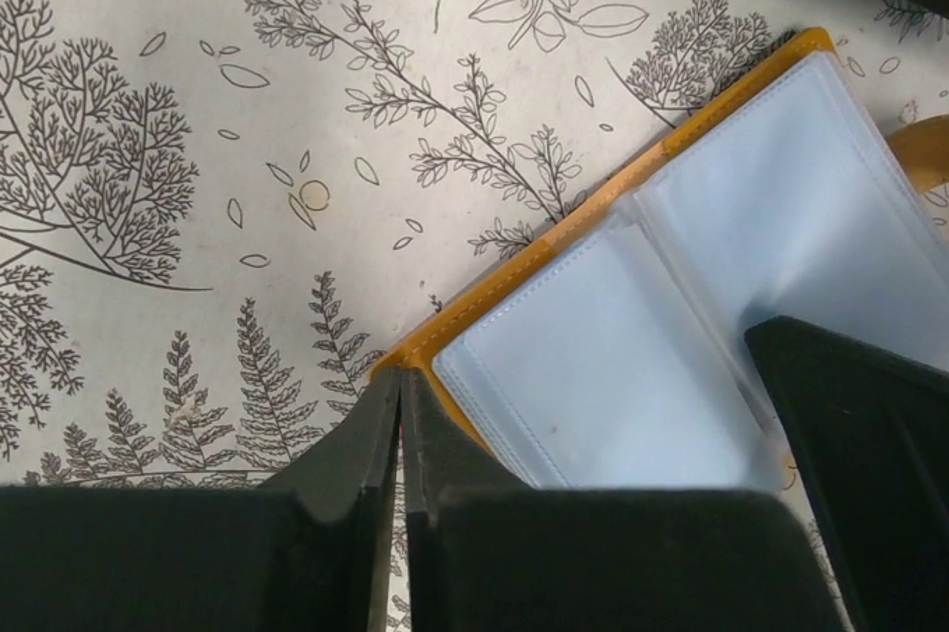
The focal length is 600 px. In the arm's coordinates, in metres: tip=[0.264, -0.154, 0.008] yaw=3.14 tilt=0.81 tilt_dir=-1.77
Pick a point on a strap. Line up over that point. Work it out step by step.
Strap: pixel (939, 147)
Spot straight below the gripper: (397, 373)
Error right in the picture ≈ 0.145 m
Error up in the picture ≈ 0.060 m
Picture right, in the arm's axes = (cos(yaw), sin(yaw)) = (cos(3.14), sin(3.14)) = (-1.000, 0.002)
Picture up, in the arm's axes = (-sin(yaw), cos(yaw)) = (-0.002, -1.000)
Move = error right × picture right + error up × picture up = 0.145 × (-1.000, 0.002) + 0.060 × (-0.002, -1.000) = (-0.145, -0.060) m
Goal = tip + move = (0.264, -0.154) + (-0.145, -0.060) = (0.119, -0.214) m
Distance to move = √((-0.145)² + (-0.060)²) = 0.157 m
Lined up before moving (within 0.02 m)? 0.157 ≥ 0.02, so no
